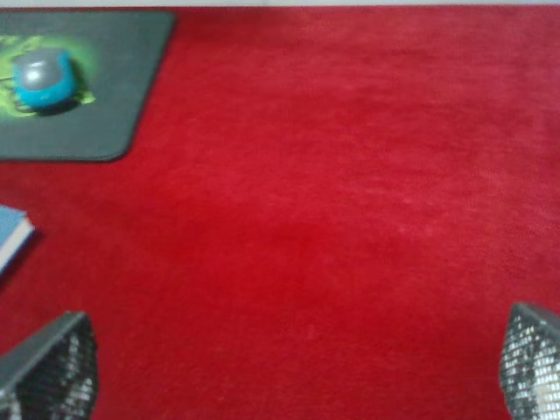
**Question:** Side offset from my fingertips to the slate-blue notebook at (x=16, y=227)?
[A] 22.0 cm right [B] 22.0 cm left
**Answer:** [B] 22.0 cm left

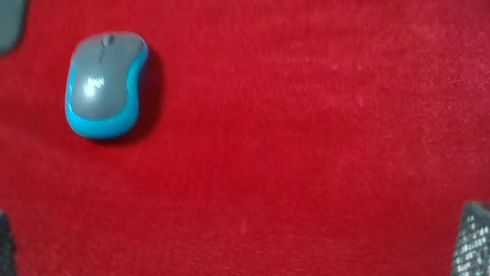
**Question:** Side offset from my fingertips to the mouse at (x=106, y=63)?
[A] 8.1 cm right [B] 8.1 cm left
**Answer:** [B] 8.1 cm left

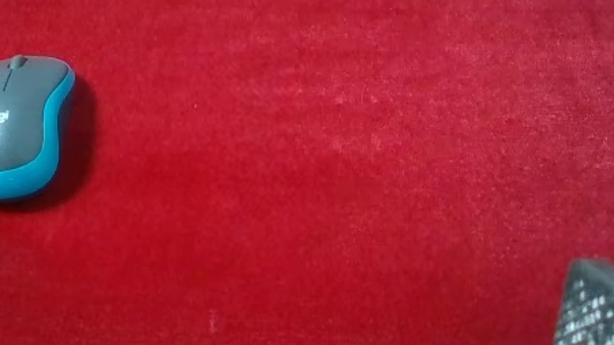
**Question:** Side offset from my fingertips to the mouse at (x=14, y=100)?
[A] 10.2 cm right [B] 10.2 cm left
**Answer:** [B] 10.2 cm left

